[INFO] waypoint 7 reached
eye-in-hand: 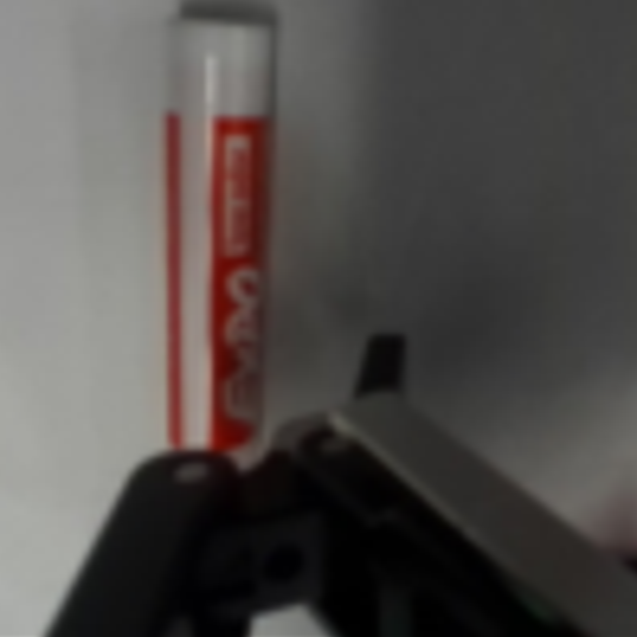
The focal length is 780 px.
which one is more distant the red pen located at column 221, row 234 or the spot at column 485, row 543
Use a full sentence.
Of the red pen located at column 221, row 234 and the spot at column 485, row 543, the one sitting further away is the red pen located at column 221, row 234.
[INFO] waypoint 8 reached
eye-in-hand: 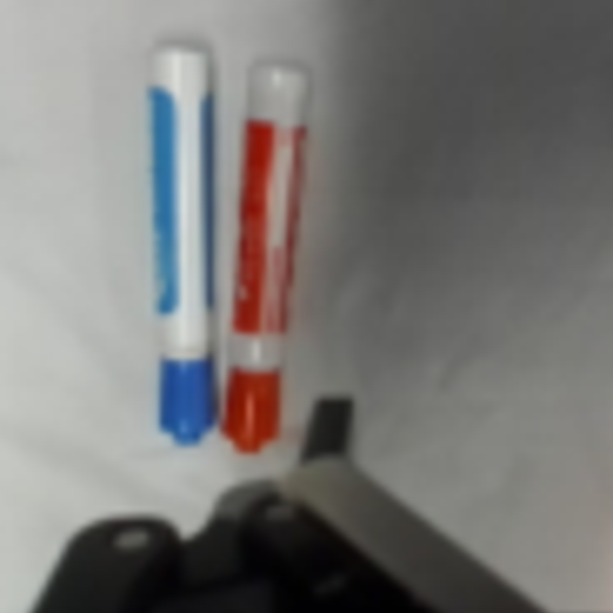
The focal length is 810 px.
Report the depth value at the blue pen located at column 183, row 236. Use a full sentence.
The estimated depth of the blue pen located at column 183, row 236 from the camera is 25.8 centimetres.
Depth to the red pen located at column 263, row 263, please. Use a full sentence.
The range from the camera to the red pen located at column 263, row 263 is 26.5 centimetres.
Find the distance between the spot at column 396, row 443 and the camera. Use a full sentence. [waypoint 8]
The picture puts the spot at column 396, row 443 at a depth of 27.5 centimetres.
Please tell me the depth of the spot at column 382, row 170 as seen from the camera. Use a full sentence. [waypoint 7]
The range from the camera to the spot at column 382, row 170 is 15.5 centimetres.
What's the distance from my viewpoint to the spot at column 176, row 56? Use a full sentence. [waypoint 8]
From the look of it, the spot at column 176, row 56 is 24.9 centimetres from the camera.
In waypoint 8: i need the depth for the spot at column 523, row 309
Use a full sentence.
The spot at column 523, row 309 appears at a camera distance of 26.3 centimetres.
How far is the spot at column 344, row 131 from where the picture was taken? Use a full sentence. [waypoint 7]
Seen from the camera, the spot at column 344, row 131 lies at a depth of 15.3 centimetres.
